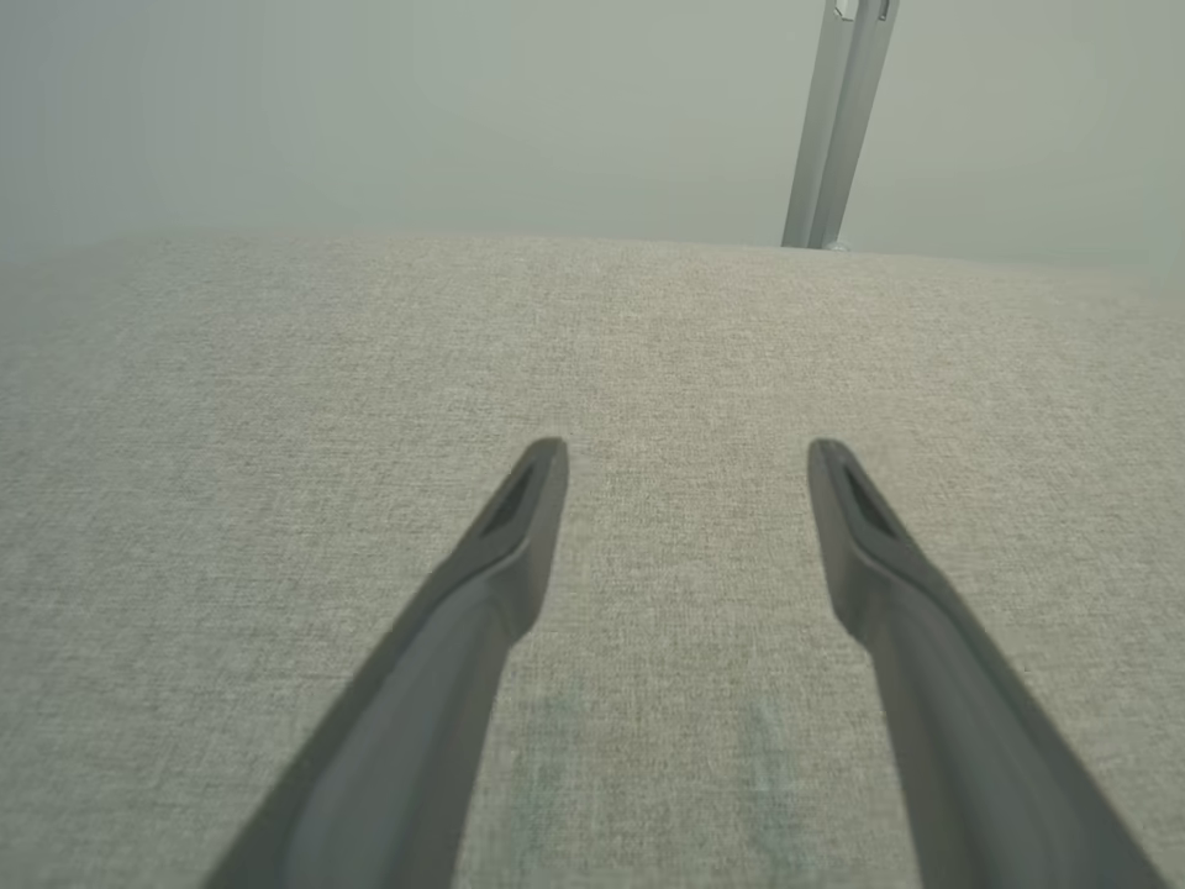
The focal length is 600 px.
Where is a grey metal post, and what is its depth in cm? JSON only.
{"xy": [852, 41], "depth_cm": 57.6}
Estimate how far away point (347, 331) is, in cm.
25.6
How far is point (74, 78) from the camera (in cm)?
52.8
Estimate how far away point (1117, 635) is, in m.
0.166
